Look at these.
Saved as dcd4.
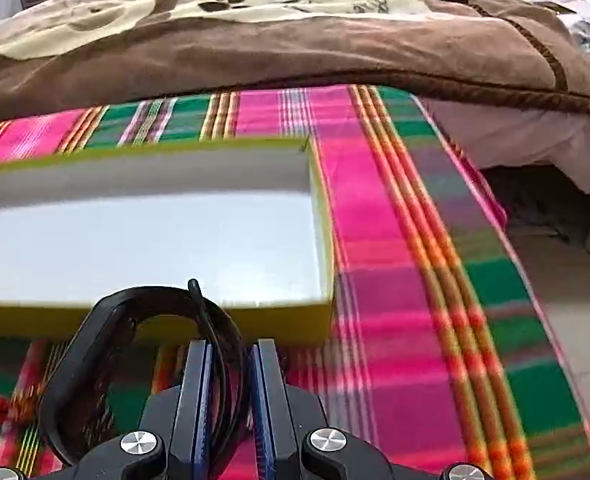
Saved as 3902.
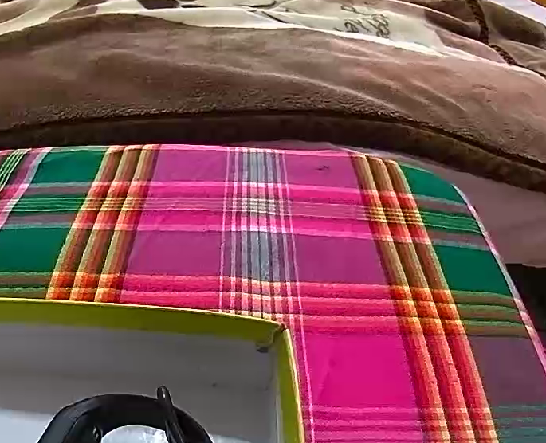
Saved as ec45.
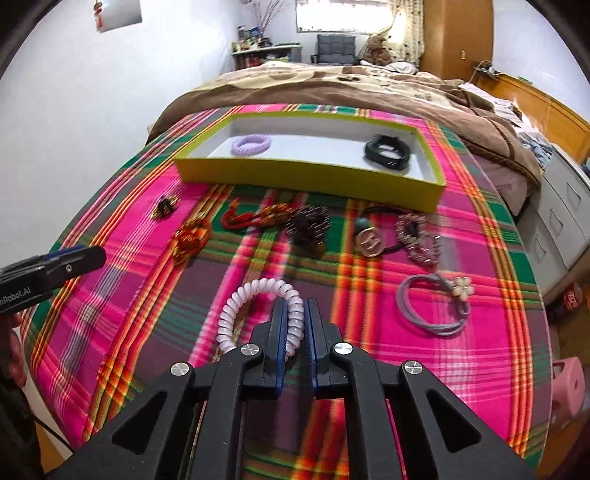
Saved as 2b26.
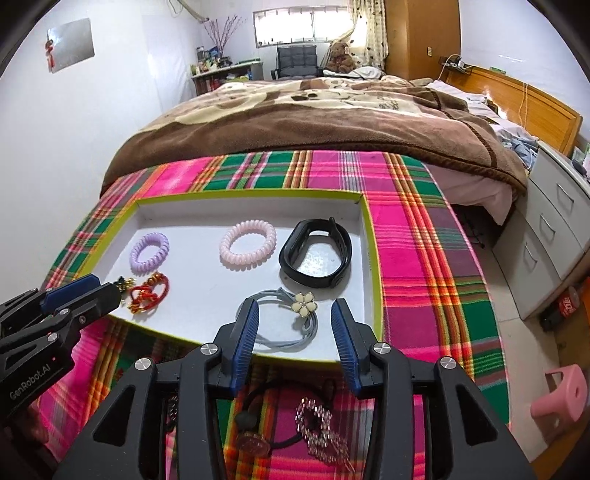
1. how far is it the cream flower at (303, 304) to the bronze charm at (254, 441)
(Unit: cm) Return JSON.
{"result_cm": 9.5}
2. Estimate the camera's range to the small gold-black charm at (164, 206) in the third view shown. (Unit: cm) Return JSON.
{"result_cm": 19.9}
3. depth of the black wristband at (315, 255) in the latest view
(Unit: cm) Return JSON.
{"result_cm": 19.5}
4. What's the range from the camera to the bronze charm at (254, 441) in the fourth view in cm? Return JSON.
{"result_cm": 9.0}
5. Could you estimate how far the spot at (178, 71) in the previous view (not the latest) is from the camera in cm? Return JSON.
{"result_cm": 130.0}
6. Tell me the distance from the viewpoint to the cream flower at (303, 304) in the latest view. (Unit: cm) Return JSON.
{"result_cm": 14.7}
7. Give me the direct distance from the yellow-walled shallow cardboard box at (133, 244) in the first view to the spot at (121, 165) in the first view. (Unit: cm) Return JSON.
{"result_cm": 7.6}
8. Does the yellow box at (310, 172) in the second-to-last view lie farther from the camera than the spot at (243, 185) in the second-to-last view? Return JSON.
{"result": false}
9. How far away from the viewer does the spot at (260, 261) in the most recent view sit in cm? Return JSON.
{"result_cm": 19.5}
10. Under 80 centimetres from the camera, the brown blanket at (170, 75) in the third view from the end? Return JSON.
{"result": true}
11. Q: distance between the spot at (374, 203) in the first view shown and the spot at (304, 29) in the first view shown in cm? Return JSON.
{"result_cm": 65.5}
